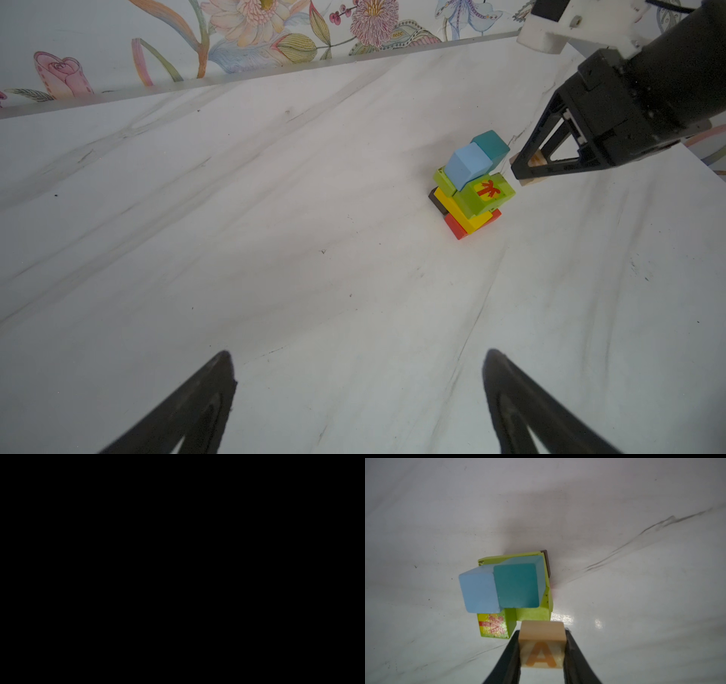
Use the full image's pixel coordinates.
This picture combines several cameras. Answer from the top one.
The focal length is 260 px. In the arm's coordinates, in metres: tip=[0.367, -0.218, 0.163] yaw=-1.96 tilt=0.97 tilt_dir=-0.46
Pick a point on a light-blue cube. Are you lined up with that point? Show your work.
Light-blue cube: pixel (467, 165)
Spot straight below the gripper: (339, 370)
Offset right in the picture ≈ 0.119 m
Offset up in the picture ≈ 0.164 m
Picture right, in the arm's axes = (cos(yaw), sin(yaw)) = (cos(-1.96), sin(-1.96)) = (-0.379, -0.925)
Picture up, in the arm's axes = (-sin(yaw), cos(yaw)) = (0.925, -0.379)
Move = offset right × picture right + offset up × picture up = 0.119 × (-0.379, -0.925) + 0.164 × (0.925, -0.379) = (0.107, -0.172) m
Goal = tip + move = (0.367, -0.218) + (0.107, -0.172) = (0.474, -0.390) m
Length of the move = √(0.107² + (-0.172)²) = 0.203 m
Lined up (within 0.02 m)? 0.203 ≥ 0.02, so no
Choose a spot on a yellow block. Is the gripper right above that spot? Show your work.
Yellow block: pixel (471, 222)
Spot straight below the gripper: (339, 370)
Offset right in the picture ≈ 0.138 m
Offset up in the picture ≈ 0.129 m
Picture right, in the arm's axes = (cos(yaw), sin(yaw)) = (cos(-1.96), sin(-1.96)) = (-0.379, -0.925)
Picture up, in the arm's axes = (-sin(yaw), cos(yaw)) = (0.925, -0.379)
Move = offset right × picture right + offset up × picture up = 0.138 × (-0.379, -0.925) + 0.129 × (0.925, -0.379) = (0.067, -0.177) m
Goal = tip + move = (0.367, -0.218) + (0.067, -0.177) = (0.434, -0.395) m
Length of the move = √(0.067² + (-0.177)²) = 0.189 m
Lined up (within 0.02 m)? 0.189 ≥ 0.02, so no
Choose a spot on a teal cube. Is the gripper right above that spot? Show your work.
Teal cube: pixel (490, 145)
Spot straight below the gripper: (339, 370)
Offset right in the picture ≈ 0.150 m
Offset up in the picture ≈ 0.190 m
Picture right, in the arm's axes = (cos(yaw), sin(yaw)) = (cos(-1.96), sin(-1.96)) = (-0.379, -0.925)
Picture up, in the arm's axes = (-sin(yaw), cos(yaw)) = (0.925, -0.379)
Move = offset right × picture right + offset up × picture up = 0.150 × (-0.379, -0.925) + 0.190 × (0.925, -0.379) = (0.119, -0.211) m
Goal = tip + move = (0.367, -0.218) + (0.119, -0.211) = (0.486, -0.429) m
Length of the move = √(0.119² + (-0.211)²) = 0.242 m
Lined up (within 0.02 m)? 0.242 ≥ 0.02, so no
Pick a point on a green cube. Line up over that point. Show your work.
Green cube: pixel (485, 192)
Spot straight below the gripper: (339, 370)
Offset right in the picture ≈ 0.137 m
Offset up in the picture ≈ 0.142 m
Picture right, in the arm's axes = (cos(yaw), sin(yaw)) = (cos(-1.96), sin(-1.96)) = (-0.379, -0.925)
Picture up, in the arm's axes = (-sin(yaw), cos(yaw)) = (0.925, -0.379)
Move = offset right × picture right + offset up × picture up = 0.137 × (-0.379, -0.925) + 0.142 × (0.925, -0.379) = (0.079, -0.181) m
Goal = tip + move = (0.367, -0.218) + (0.079, -0.181) = (0.446, -0.399) m
Length of the move = √(0.079² + (-0.181)²) = 0.197 m
Lined up already (within 0.02 m)? 0.197 ≥ 0.02, so no
